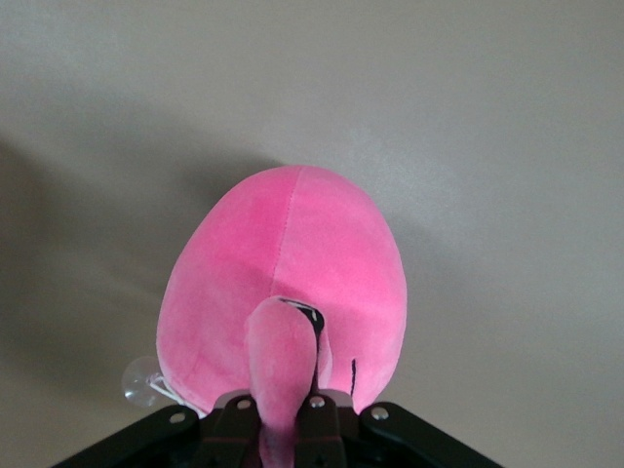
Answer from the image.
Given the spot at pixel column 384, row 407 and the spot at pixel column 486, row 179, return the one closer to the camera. the spot at pixel column 384, row 407
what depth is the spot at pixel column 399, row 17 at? about 34.3 cm
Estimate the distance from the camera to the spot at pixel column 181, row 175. about 36.3 cm
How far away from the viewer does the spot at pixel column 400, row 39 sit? about 34.6 cm
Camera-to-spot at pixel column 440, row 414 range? about 40.4 cm
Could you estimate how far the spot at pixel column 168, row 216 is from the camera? about 36.9 cm
